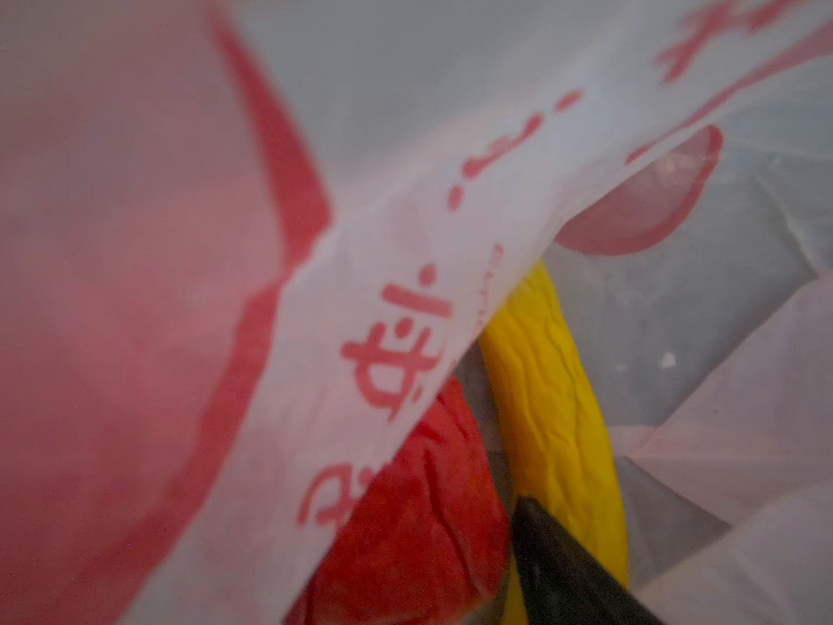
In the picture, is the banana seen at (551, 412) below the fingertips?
No.
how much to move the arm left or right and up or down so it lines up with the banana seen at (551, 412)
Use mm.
Slide 49 mm right and 20 mm up.
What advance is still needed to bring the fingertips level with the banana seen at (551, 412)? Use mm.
I'd say 14 mm.
